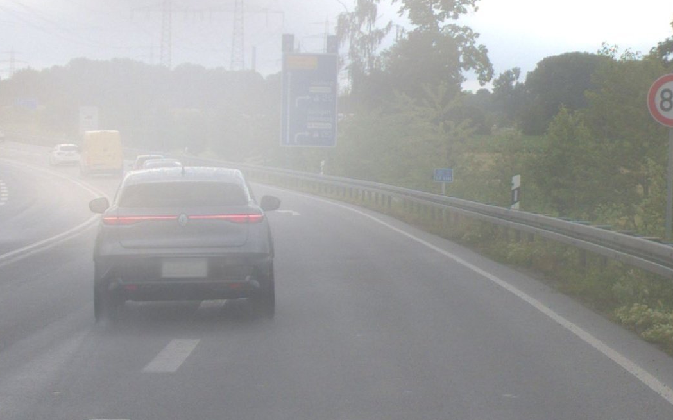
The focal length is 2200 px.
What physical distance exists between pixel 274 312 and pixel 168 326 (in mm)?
984

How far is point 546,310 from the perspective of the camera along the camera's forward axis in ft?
72.8

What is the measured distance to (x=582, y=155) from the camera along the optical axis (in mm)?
72982

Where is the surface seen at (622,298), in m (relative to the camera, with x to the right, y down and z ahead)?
(3.05, 0.94, 23.34)

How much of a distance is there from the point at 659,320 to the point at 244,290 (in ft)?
12.9

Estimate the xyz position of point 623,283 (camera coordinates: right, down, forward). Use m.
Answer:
(3.27, 0.83, 24.93)

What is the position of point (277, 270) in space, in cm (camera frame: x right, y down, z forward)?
(-54, 56, 2024)

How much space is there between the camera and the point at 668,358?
55.6 ft

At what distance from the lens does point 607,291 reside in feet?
81.6

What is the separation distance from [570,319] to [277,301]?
284cm

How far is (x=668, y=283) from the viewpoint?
900 inches

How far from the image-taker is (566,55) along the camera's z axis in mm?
24475

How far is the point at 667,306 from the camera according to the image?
2244 cm

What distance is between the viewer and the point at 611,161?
63.8m

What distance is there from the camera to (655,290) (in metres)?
22.8
